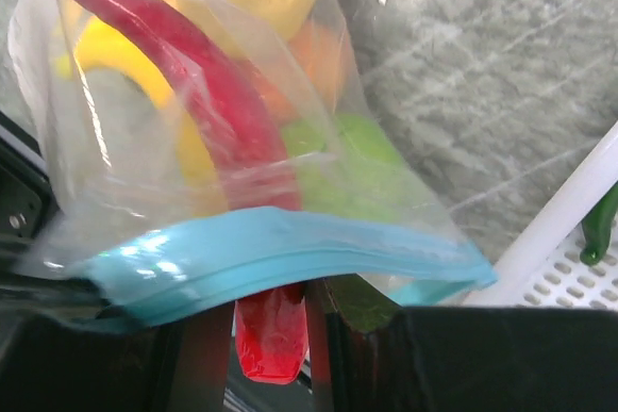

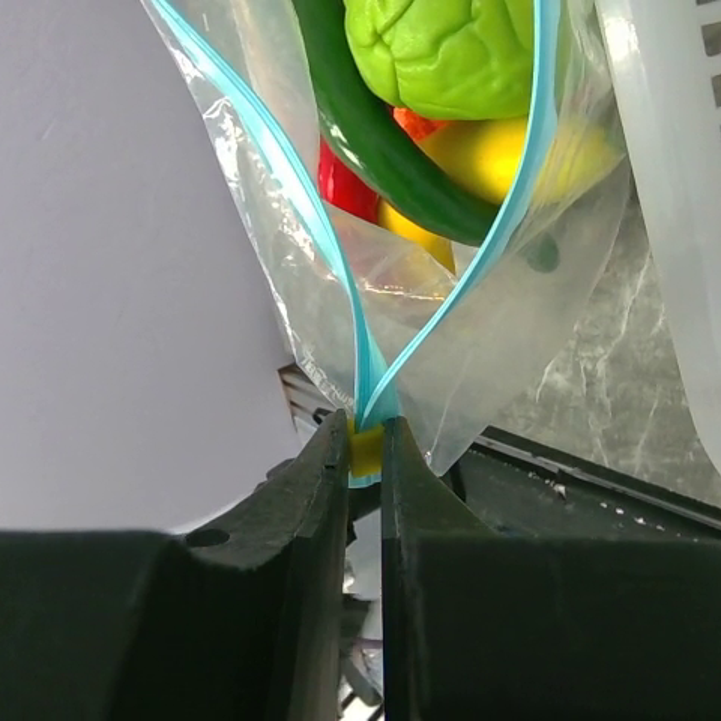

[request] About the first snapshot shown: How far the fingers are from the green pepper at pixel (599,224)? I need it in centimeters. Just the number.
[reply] 20.2
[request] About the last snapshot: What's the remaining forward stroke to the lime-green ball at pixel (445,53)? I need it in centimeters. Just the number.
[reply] 7.8
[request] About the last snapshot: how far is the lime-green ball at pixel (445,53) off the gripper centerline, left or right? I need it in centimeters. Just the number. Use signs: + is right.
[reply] +2.0
